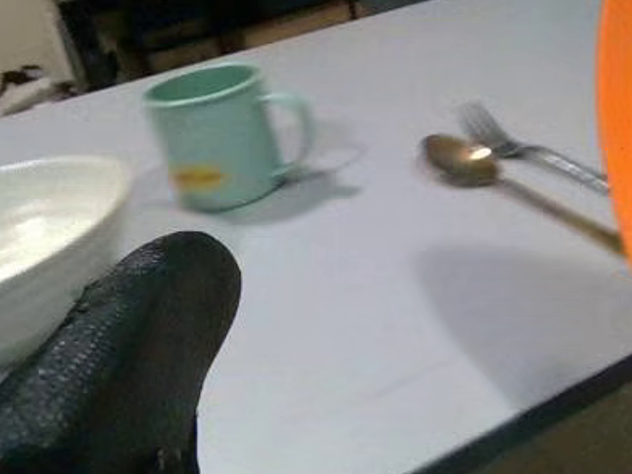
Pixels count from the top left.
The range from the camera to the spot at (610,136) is 0.208 meters.
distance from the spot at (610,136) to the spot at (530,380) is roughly 0.105 meters
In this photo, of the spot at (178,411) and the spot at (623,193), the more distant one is the spot at (623,193).
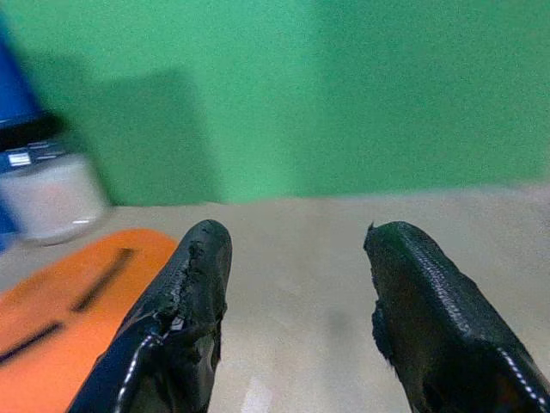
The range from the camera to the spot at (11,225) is 0.490 meters.
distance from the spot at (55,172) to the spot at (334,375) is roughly 0.413 meters
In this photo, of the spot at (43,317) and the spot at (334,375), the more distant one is the spot at (43,317).
